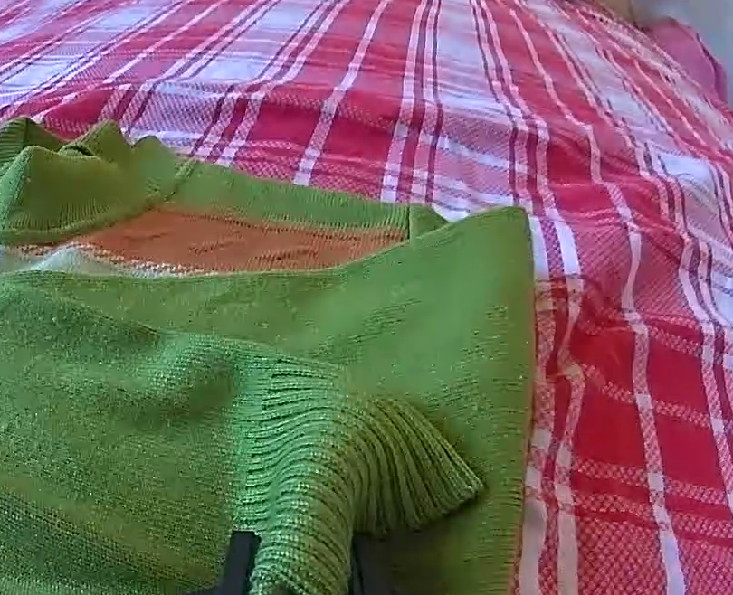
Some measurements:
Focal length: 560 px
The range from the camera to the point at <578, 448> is 17.9cm.
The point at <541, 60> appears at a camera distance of 55.1cm.
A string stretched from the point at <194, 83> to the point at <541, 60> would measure 38.9cm.
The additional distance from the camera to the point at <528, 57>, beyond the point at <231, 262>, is 33.5cm.
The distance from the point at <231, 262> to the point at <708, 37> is 204.5cm.
